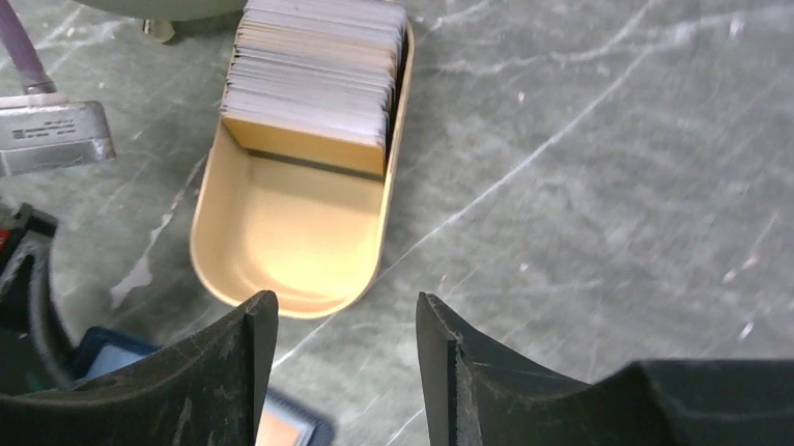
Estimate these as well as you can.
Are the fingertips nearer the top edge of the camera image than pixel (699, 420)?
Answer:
yes
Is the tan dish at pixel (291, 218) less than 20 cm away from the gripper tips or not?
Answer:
yes
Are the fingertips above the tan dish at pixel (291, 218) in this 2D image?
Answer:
no
